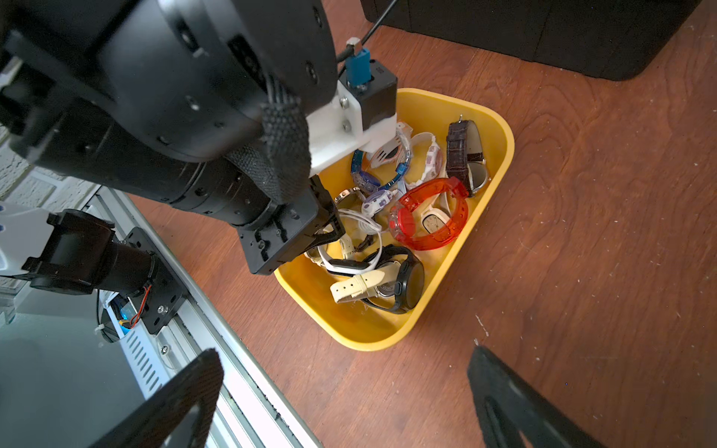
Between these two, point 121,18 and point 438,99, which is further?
point 438,99

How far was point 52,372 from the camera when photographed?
37.8cm

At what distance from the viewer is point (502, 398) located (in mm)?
78

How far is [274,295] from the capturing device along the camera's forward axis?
0.320 m

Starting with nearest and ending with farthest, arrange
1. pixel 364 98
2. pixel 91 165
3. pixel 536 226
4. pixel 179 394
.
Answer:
pixel 179 394 → pixel 91 165 → pixel 364 98 → pixel 536 226

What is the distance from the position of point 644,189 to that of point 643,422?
18.3 centimetres

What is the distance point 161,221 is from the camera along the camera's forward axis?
17.31 inches

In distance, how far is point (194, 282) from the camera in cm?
37.0

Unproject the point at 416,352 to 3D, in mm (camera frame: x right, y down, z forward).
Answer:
(67, 120, 245)

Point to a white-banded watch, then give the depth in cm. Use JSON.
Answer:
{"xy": [347, 266], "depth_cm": 25.6}

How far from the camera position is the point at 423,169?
0.981 ft

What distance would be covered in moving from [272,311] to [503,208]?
28.7 cm

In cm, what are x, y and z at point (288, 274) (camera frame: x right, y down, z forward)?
(-6.2, 5.2, 25.9)

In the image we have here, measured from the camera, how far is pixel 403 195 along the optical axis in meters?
0.283

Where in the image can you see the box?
[387,329]

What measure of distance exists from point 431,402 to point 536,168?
9.71 inches

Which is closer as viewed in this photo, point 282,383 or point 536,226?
point 536,226

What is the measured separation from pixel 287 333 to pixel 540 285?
26.6 centimetres

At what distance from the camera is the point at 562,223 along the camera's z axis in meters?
0.245
